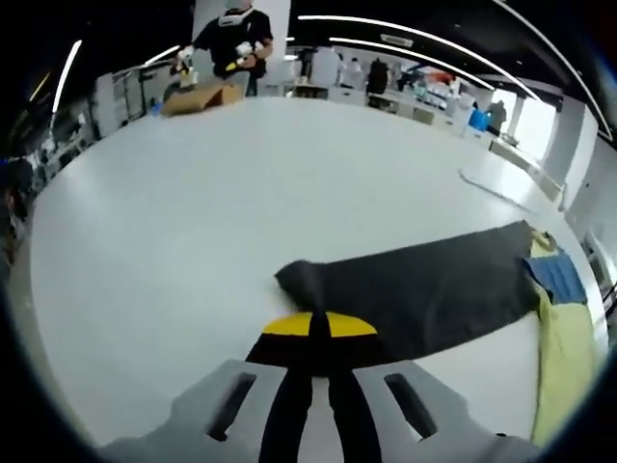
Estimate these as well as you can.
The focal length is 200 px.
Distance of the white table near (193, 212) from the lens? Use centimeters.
I'd estimate 21.5 centimeters.
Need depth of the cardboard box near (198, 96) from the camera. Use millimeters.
611 millimeters, roughly.
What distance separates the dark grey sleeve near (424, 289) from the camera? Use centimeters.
About 15.8 centimeters from the camera.
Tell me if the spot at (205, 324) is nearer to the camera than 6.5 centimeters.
No
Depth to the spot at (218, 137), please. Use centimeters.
I'd estimate 41.7 centimeters.
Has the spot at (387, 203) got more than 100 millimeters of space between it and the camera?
Yes
